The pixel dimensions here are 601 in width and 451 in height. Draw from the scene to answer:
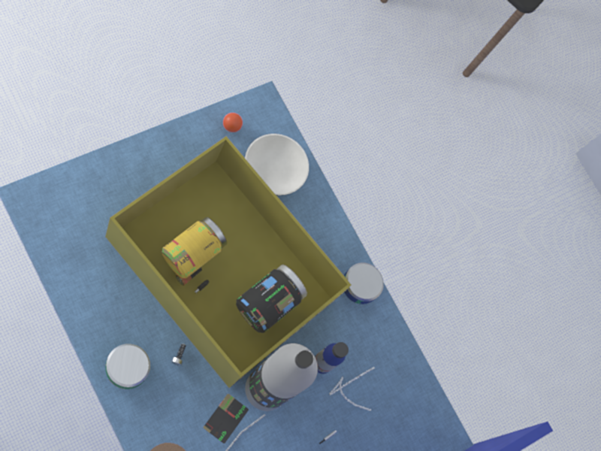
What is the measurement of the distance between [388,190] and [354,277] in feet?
3.744

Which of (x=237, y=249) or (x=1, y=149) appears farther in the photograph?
(x=1, y=149)

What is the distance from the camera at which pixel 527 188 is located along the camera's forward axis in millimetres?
3409

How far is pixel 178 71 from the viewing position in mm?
3223

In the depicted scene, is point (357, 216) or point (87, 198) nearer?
point (87, 198)

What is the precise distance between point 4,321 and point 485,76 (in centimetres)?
178.4

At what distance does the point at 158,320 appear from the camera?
2067mm

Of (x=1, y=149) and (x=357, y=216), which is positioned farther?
(x=357, y=216)

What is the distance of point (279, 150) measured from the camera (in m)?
2.250

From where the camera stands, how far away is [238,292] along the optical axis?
2126 mm

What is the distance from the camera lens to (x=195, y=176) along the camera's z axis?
7.169 feet

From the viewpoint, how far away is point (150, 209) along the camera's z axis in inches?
84.09

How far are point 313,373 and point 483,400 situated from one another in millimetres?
1408

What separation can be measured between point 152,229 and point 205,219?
0.494 feet

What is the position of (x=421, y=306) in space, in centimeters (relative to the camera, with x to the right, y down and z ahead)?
(37.4, 25.1, 317.3)

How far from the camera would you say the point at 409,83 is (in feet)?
11.233

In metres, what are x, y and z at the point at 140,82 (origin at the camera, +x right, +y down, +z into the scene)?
(-0.499, -0.445, 3.178)
